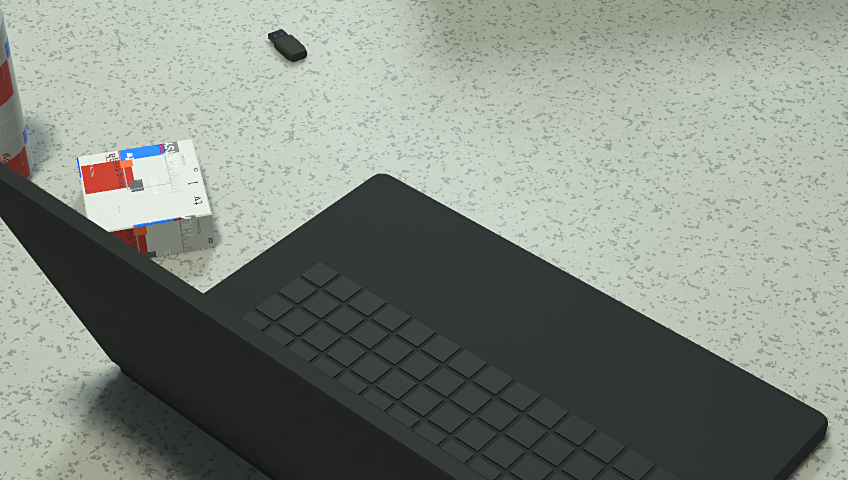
From the viewpoint of this photo, the box seen at (149,197) is 993 mm away.
Compared with the laptop seen at (414,351), the USB stick seen at (287,45) is farther from the lens by 241 mm.
Comparing the surface at (470,97) with the surface at (551,277), the nearer to the camera is the surface at (551,277).
The vector from the USB stick seen at (287,45) to the surface at (551,277) has a length of 305 mm.
Going straight from the surface at (470,97) to the box seen at (149,197) covers 248 mm.
In the real scene, the surface at (502,123) and the laptop seen at (414,351) are separated by 239 mm, point to point.
The surface at (558,355) lies at a distance from the surface at (452,445) of about 91 mm.
